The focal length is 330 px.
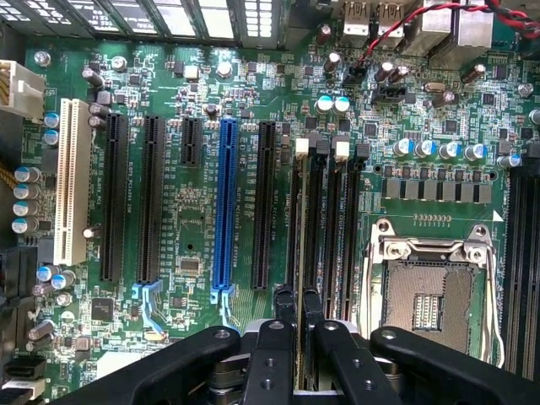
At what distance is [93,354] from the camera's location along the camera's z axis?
0.185 metres

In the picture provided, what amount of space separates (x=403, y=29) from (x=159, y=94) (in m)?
0.137

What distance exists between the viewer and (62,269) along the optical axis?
0.599 ft

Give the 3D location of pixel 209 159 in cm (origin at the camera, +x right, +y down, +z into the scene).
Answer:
(-3.3, -2.6, 18.5)

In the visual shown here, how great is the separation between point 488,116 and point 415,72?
4.8 cm

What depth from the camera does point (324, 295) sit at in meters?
0.183

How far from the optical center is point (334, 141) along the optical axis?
0.180 m

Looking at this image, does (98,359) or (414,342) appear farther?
(98,359)

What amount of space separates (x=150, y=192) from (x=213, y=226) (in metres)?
0.038

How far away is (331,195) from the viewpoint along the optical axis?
182 mm

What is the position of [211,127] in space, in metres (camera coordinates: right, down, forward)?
(-0.032, -0.043, 0.184)

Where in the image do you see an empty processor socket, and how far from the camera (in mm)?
(430, 296), 186 mm

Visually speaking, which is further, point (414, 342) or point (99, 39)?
point (99, 39)

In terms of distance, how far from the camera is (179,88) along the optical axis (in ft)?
0.602

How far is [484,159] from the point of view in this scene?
0.187 m

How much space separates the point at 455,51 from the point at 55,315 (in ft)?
0.837

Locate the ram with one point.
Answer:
(300, 228)

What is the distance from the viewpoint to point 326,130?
0.185m

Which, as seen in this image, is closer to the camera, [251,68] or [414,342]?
[414,342]
